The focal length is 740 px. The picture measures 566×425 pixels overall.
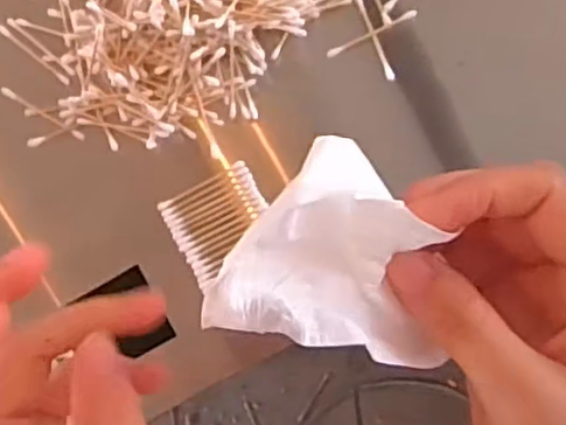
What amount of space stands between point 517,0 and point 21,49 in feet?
1.49

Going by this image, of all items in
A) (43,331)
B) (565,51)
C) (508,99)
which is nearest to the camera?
(43,331)

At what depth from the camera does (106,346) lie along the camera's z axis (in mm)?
225

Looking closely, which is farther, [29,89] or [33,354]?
[29,89]

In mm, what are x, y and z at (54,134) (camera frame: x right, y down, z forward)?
(-174, -59, 570)

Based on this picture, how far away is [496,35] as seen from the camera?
745 mm

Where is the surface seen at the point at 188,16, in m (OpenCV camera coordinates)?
(-0.067, -0.139, 0.534)

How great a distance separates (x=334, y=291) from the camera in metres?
0.21

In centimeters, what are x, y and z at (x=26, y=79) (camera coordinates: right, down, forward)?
(-19.7, -10.1, 57.7)

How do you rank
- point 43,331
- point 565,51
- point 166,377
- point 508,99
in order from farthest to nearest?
point 508,99
point 565,51
point 166,377
point 43,331

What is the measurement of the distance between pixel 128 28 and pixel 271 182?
0.517ft

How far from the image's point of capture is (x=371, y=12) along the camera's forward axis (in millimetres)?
568

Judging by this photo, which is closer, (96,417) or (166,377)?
(96,417)

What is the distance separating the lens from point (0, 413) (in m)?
0.23

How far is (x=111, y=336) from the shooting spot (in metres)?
0.23

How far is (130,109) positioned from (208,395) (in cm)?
58.1

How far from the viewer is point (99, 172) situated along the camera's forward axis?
1.856ft

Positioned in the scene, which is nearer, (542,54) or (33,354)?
(33,354)

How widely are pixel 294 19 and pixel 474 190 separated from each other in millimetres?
348

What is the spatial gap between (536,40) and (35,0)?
44.8cm

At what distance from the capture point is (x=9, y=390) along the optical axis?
230 millimetres

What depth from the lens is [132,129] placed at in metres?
0.56

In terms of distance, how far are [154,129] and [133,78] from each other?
0.04 m
